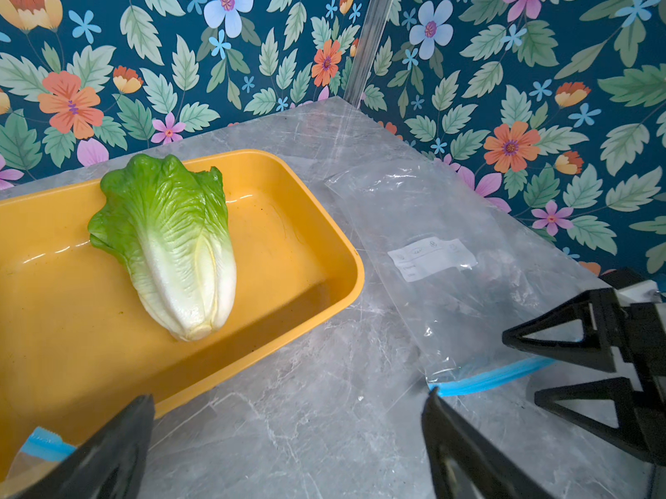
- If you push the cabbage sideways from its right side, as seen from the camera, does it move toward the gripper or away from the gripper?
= away from the gripper
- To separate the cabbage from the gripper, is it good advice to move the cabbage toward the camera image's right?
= no
